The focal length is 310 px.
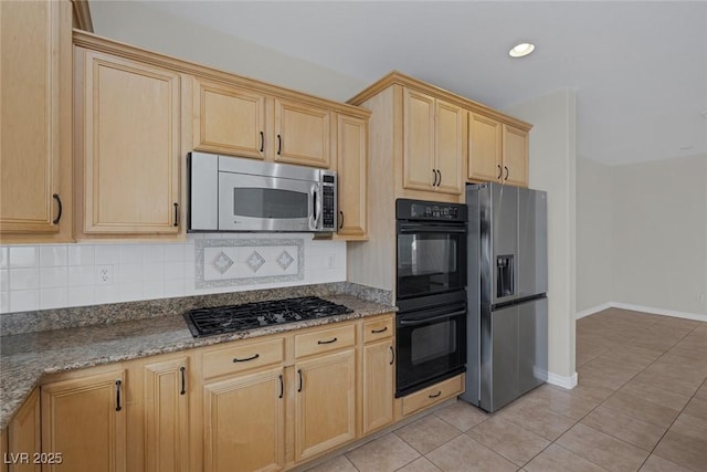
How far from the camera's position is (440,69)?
264cm

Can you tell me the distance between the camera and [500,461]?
6.44ft

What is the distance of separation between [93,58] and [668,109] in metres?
5.12

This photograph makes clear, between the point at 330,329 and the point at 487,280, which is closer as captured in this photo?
the point at 330,329

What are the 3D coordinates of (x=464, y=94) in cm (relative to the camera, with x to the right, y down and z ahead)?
(109, -139, 308)

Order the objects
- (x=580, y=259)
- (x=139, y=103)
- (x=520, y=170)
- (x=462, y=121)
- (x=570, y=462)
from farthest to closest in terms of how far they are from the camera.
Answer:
(x=580, y=259) → (x=520, y=170) → (x=462, y=121) → (x=570, y=462) → (x=139, y=103)

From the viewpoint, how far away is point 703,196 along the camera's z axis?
5035mm

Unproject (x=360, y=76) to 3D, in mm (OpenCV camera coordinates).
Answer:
(65, -1435, 2832)

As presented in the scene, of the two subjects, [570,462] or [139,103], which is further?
[570,462]

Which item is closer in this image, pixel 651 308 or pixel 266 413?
pixel 266 413

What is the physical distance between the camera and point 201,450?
1521mm

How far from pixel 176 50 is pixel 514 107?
10.2 ft

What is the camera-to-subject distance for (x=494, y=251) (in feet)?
8.08

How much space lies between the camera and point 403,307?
222 cm

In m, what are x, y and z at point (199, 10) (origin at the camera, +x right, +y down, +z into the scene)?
(-0.99, -1.45, 2.02)

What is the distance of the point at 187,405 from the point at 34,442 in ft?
1.68

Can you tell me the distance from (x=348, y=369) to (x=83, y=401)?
4.24 feet

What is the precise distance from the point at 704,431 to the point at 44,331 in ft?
14.0

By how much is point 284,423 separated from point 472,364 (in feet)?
5.18

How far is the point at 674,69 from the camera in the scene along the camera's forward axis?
2600 mm

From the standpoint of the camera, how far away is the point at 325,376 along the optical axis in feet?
6.22

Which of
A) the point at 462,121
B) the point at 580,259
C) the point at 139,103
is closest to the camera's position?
the point at 139,103

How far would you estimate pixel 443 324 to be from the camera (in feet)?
8.00
